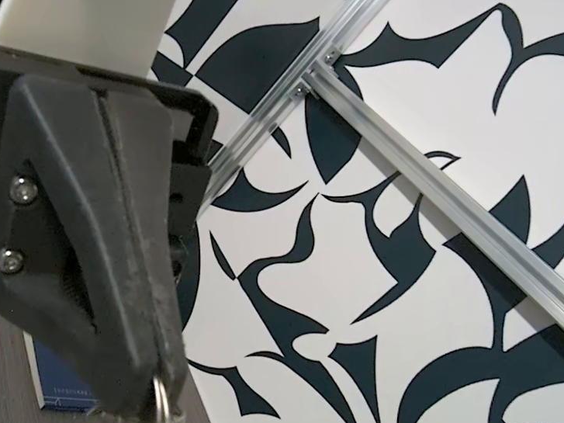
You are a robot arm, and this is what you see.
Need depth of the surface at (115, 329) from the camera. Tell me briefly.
98 millimeters or so.
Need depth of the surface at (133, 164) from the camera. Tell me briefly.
123 millimeters or so.
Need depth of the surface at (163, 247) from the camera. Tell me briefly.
113 millimeters or so.
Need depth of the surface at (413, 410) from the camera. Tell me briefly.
619 millimeters or so.
